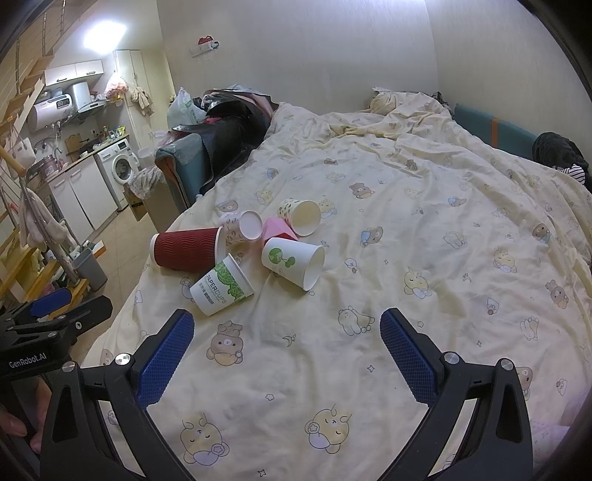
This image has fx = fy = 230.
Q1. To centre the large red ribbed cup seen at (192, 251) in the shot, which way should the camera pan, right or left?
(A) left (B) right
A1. (A) left

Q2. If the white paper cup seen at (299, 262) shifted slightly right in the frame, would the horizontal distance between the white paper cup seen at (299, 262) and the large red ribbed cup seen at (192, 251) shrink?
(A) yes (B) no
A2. (B) no

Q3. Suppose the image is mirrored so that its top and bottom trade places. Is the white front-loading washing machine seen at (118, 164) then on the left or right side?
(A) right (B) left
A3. (B) left

